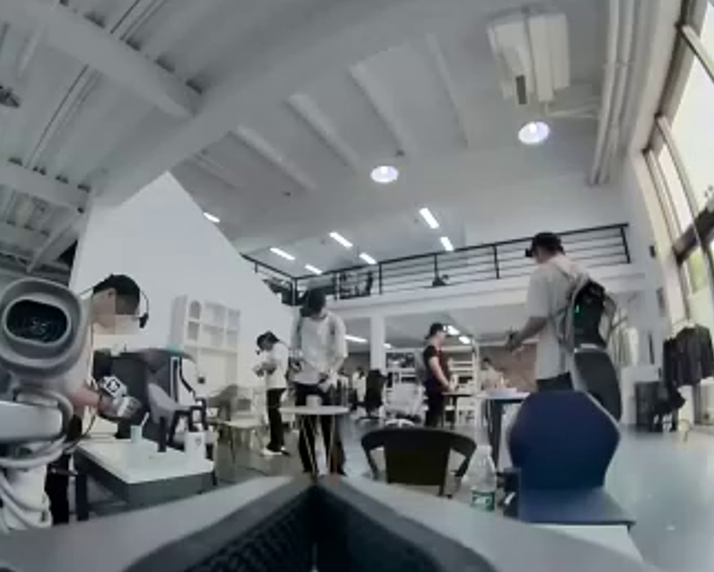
In this photo, of the spot at [584, 475] and the spot at [526, 158], the one closer to the camera is the spot at [584, 475].
Ranking the spot at [100, 78] and the spot at [486, 233] by depth, the farther comes out as the spot at [486, 233].
From the camera's viewpoint, the farther of the spot at [222, 380] and the spot at [52, 209] is the spot at [222, 380].
